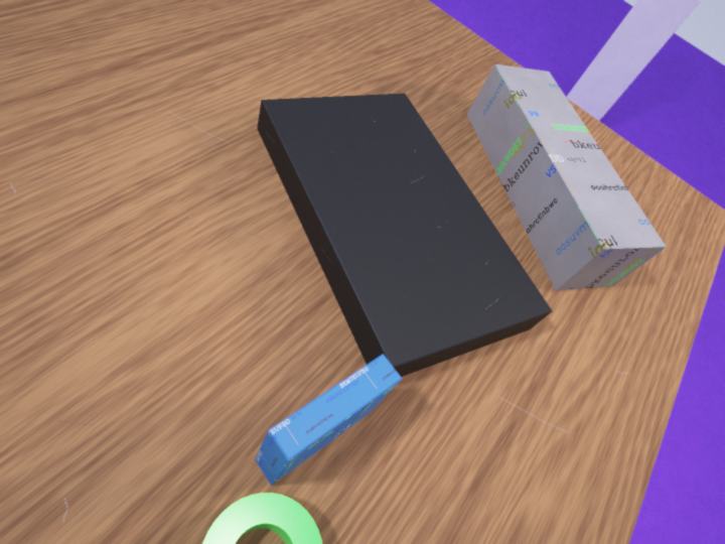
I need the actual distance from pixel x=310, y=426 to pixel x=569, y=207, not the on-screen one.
Roughly 29 centimeters
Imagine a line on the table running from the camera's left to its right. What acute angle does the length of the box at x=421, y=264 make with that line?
Roughly 65°
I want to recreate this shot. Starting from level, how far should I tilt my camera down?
Roughly 52°
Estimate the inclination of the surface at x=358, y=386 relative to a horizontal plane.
Roughly 0°
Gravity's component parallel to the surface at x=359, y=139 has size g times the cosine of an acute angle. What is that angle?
Roughly 90°
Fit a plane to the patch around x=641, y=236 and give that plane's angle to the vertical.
Roughly 90°
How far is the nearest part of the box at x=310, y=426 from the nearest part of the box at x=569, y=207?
Roughly 21 centimeters
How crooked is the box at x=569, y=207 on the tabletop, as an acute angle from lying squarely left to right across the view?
Roughly 76°
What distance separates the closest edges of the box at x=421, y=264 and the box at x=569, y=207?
Roughly 5 centimeters
